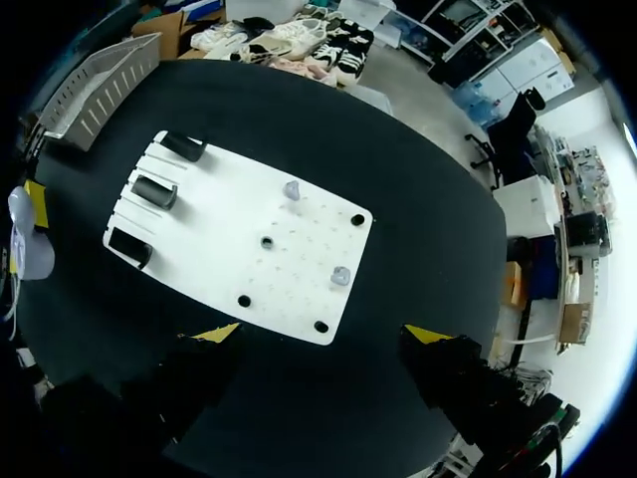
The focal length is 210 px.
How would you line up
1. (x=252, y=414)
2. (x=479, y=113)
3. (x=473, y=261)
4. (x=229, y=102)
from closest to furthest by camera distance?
1. (x=252, y=414)
2. (x=229, y=102)
3. (x=473, y=261)
4. (x=479, y=113)

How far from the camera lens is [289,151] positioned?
0.230 m

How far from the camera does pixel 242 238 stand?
0.647 ft

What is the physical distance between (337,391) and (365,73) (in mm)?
2099

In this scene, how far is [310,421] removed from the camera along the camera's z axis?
0.645 ft

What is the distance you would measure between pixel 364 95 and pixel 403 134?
4.417 feet

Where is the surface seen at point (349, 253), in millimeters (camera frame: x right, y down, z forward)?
(29, 4, 228)

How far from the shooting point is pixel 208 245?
7.34 inches

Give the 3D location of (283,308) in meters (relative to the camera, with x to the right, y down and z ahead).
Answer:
(-0.039, 0.058, 0.200)

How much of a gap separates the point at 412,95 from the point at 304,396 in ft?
7.414

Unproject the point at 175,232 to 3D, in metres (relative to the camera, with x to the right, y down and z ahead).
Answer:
(-0.151, -0.018, 0.177)

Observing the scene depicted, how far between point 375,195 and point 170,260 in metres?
0.250

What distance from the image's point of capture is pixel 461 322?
0.921 ft

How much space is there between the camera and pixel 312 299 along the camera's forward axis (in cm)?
21.0

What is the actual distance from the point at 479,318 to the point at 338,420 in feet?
0.990

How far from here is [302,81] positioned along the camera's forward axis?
25.3 centimetres

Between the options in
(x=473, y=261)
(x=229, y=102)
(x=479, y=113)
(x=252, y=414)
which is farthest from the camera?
(x=479, y=113)

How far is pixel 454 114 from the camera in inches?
64.97

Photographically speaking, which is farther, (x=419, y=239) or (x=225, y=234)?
(x=419, y=239)

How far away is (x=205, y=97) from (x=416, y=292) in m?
0.406

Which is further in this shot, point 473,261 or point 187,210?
point 473,261

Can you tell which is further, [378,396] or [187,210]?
[378,396]

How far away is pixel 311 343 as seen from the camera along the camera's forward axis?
8.29 inches
